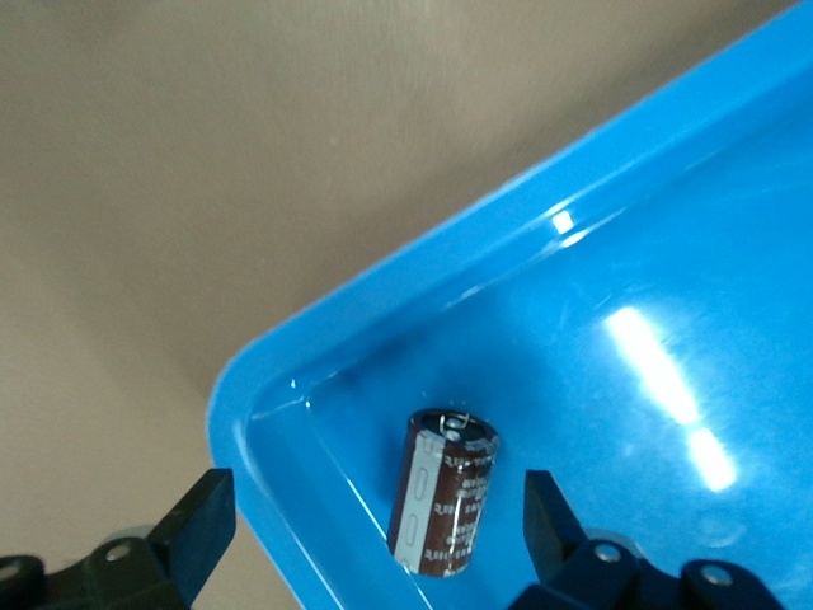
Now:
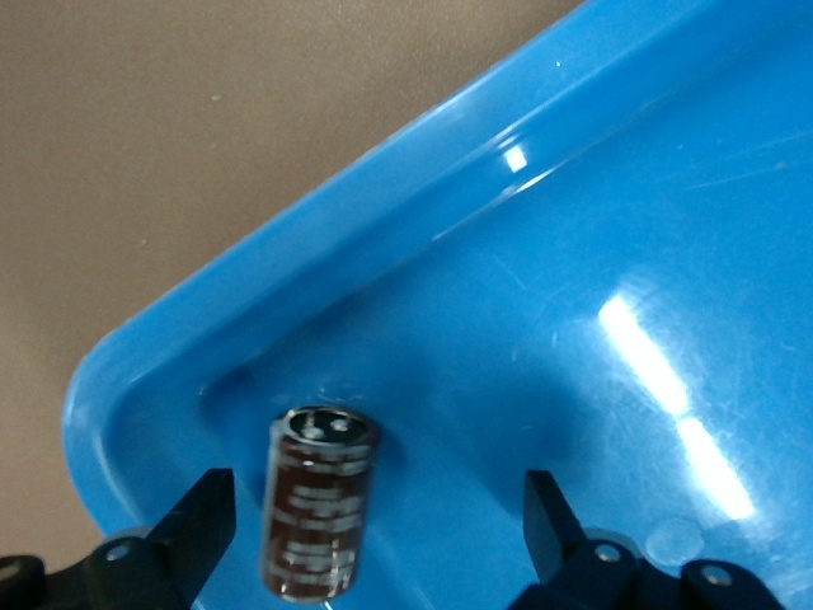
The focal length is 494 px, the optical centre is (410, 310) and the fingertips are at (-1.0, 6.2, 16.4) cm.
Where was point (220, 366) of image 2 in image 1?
[327, 371]
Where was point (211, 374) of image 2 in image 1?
[319, 377]
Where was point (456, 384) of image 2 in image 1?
[522, 390]
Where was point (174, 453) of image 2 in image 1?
[292, 442]
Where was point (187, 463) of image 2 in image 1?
[301, 451]
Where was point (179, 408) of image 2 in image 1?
[294, 406]
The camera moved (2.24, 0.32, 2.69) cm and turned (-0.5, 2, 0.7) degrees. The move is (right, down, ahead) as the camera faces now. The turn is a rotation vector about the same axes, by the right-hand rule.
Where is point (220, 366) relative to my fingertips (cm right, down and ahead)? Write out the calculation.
Match in image 1: (327, 371)
Lens distortion: small
Corrected for the turn = (327, 371) rotated by (0.5, -2, -0.7) degrees = (310, 368)
Shift in x = 310 − 220 = 90 px
Pixels from centre = 310 − 410 = -100 px
Depth = (focal length × move right − pixels from centre × move ahead) ÷ shift = (494 × 2.24 − (-100) × 2.69) ÷ 90 = (1106.56 − (-269)) ÷ 90 = 1375.56 ÷ 90 = 15.3 cm
Right of the camera = (x − centre x) × depth ÷ focal length = (220 − 410) × 15.3 ÷ 494 = -5.9 cm
Down from the camera = (y − centre y) × depth ÷ focal length = (366 − 310) × 15.3 ÷ 494 = 1.7 cm
Offset = (right, down, depth) − fingertips = (-5.9, 1.7, 15.3) − (-1.0, 6.2, 16.4) = (-4.9, -4.5, -1.1) cm
Would the fingertips close on that exact spot? no
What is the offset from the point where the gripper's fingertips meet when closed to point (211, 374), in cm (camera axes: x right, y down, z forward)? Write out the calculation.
Match in image 1: (319, 377)
Lens distortion: small
Corrected for the turn = (319, 377) rotated by (0.5, -2, -0.7) degrees = (302, 374)
Shift in x = 302 − 211 = 91 px
Pixels from centre = 302 − 410 = -108 px
Depth = (focal length × move right − pixels from centre × move ahead) ÷ shift = (494 × 2.24 − (-108) × 2.69) ÷ 91 = (1106.56 − (-290.52)) ÷ 91 = 1397.08 ÷ 91 = 15.4 cm
Right of the camera = (x − centre x) × depth ÷ focal length = (211 − 410) × 15.4 ÷ 494 = -6.2 cm
Down from the camera = (y − centre y) × depth ÷ focal length = (374 − 310) × 15.4 ÷ 494 = 2.0 cm
Offset = (right, down, depth) − fingertips = (-6.2, 2.0, 15.4) − (-1.0, 6.2, 16.4) = (-5.2, -4.2, -1.0) cm
Would the fingertips close on that exact spot? no
